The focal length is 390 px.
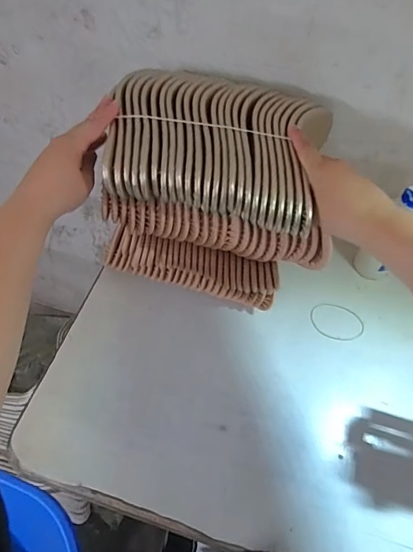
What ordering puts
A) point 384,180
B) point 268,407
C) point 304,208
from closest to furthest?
point 304,208, point 268,407, point 384,180

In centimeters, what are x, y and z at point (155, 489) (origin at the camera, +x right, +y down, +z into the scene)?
(-6.4, 26.7, 48.3)

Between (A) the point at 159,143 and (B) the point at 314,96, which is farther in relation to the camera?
(B) the point at 314,96

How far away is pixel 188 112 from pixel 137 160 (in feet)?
0.328

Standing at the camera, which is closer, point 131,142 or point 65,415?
point 131,142

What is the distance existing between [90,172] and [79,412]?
0.313m

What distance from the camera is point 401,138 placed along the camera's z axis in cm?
54.5

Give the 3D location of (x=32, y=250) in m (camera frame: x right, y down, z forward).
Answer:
(-0.173, -0.025, 0.385)

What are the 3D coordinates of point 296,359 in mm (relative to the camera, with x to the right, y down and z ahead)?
(136, 126, 584)

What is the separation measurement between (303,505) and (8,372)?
37.4cm

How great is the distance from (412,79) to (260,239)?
275 mm

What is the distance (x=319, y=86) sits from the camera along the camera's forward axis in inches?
20.23

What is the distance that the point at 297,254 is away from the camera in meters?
0.478

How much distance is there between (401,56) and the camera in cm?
46.5

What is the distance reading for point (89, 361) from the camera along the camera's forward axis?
1.814 ft

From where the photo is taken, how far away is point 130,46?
548mm

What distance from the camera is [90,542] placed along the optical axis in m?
1.066

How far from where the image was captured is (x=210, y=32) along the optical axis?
0.500 metres

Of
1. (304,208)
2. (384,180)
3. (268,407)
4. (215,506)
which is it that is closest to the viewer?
(304,208)

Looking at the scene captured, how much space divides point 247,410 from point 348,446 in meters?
0.139

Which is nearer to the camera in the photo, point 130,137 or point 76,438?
point 130,137

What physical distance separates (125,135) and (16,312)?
0.223 m

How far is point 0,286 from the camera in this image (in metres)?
0.348
